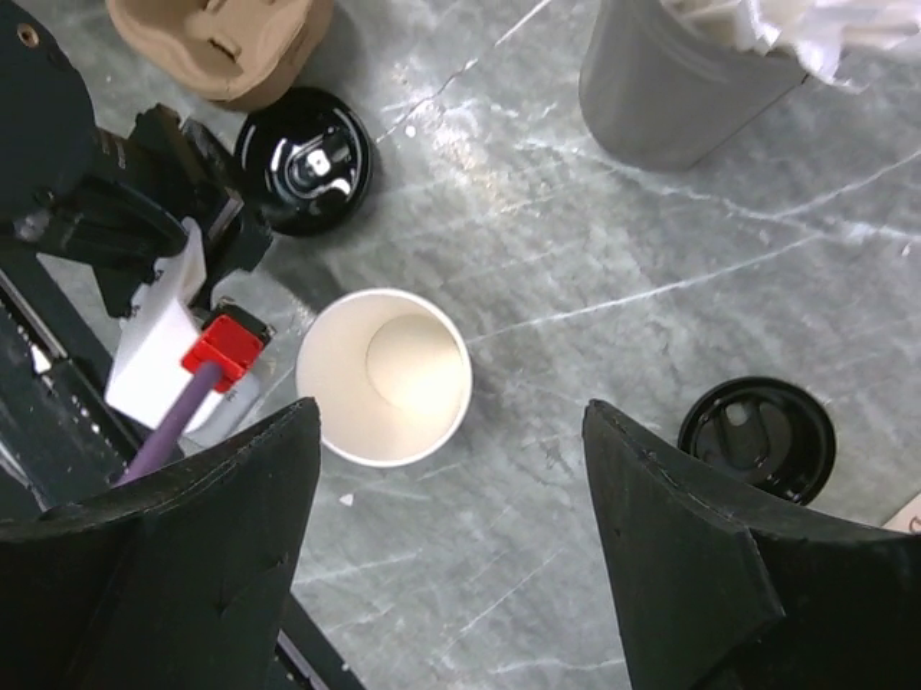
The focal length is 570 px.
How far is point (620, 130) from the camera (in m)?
0.316
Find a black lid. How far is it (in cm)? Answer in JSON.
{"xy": [759, 430], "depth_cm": 34.8}
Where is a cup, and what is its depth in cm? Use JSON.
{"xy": [384, 370], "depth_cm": 37.1}
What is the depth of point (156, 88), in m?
0.375
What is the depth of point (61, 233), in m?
0.215
